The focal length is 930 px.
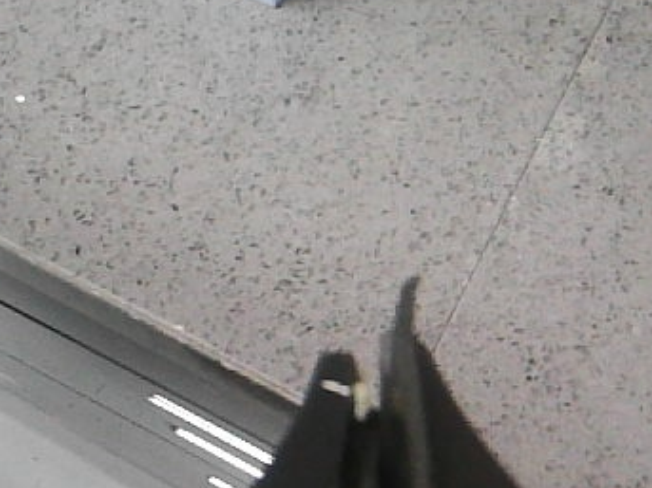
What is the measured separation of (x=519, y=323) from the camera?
0.306m

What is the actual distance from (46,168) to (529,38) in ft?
0.608

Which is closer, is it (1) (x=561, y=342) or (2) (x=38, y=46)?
(1) (x=561, y=342)

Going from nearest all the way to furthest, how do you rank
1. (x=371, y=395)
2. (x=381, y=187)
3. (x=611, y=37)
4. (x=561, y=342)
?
(x=371, y=395) → (x=561, y=342) → (x=381, y=187) → (x=611, y=37)

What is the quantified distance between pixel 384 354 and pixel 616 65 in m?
0.266

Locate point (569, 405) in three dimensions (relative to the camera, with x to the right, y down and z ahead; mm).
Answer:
(76, 50, 295)

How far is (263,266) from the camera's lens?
12.47 inches

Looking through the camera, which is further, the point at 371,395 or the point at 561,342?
the point at 561,342

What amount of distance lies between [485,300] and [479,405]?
0.035 meters

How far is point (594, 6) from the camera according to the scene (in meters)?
0.359

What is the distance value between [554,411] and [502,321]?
0.032m

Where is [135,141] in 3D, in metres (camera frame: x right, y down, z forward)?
(-0.069, -0.037, 0.339)

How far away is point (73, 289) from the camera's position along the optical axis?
0.323m

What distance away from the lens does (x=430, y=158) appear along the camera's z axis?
33.2cm

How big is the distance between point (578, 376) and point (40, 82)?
219 mm

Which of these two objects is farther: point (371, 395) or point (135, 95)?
point (135, 95)

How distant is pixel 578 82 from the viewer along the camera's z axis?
0.344 metres

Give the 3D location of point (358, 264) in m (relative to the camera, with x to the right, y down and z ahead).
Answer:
(0.011, 0.007, 0.316)

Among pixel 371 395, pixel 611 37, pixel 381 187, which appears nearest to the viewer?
pixel 371 395

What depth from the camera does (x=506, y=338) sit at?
304 mm

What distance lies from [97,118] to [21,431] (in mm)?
934

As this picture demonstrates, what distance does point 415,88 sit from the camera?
1.131ft

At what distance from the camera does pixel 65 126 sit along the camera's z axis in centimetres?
34.2
